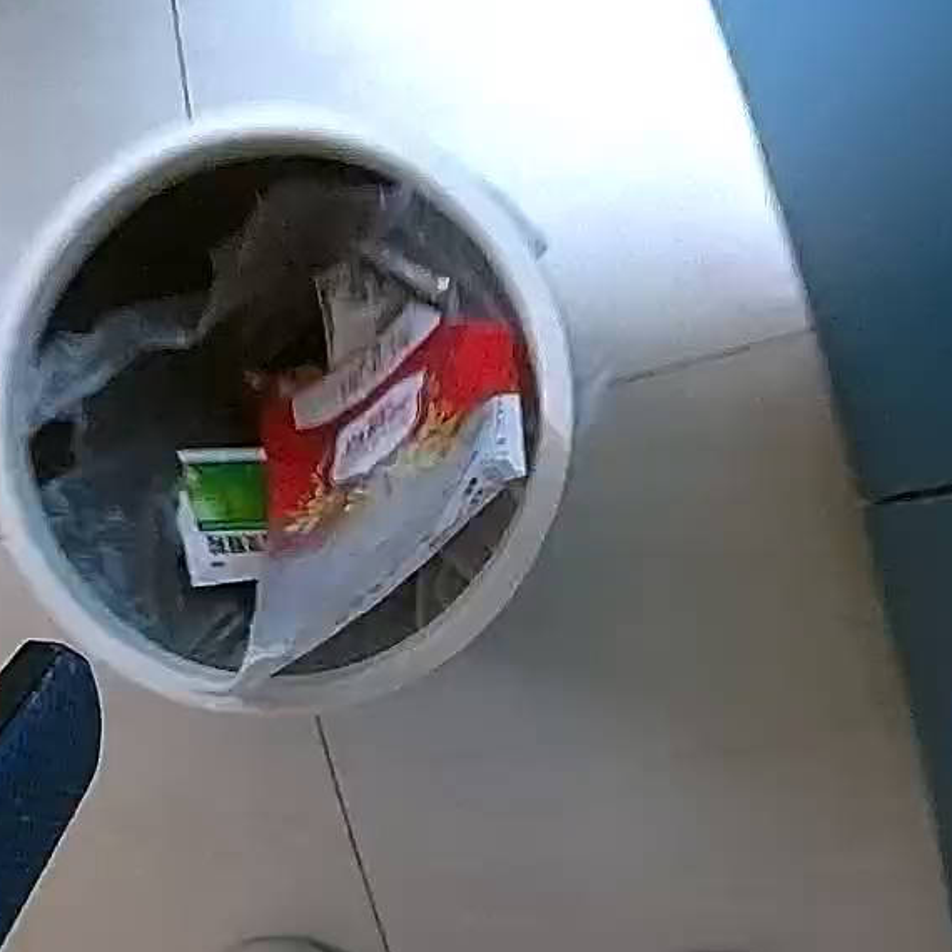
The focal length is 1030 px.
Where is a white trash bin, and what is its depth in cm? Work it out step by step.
Pixel: (206, 167)
Edges: (278, 107), (278, 710)
Size in pixels = 710 - 107 = 603 px
True size: about 25.7 cm
Distance from the camera = focal length * true size / size in pixels = 1030 * 25.7 / 603 = 43.9 cm
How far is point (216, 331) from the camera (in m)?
0.523
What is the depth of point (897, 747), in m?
0.644
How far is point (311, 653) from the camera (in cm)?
41.8
